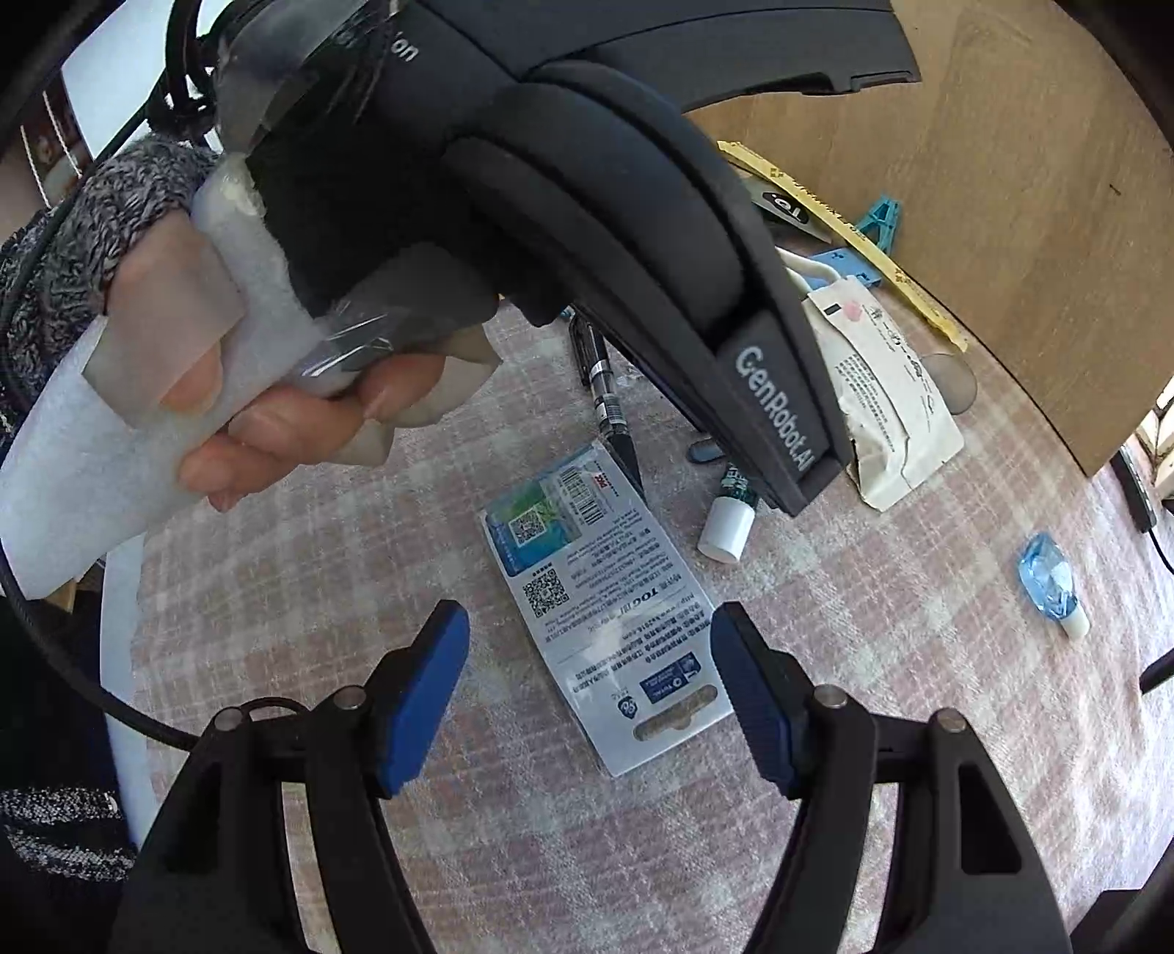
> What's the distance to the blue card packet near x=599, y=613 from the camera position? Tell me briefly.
The blue card packet near x=599, y=613 has a depth from the camera of 5.5 in.
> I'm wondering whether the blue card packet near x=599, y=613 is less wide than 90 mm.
yes
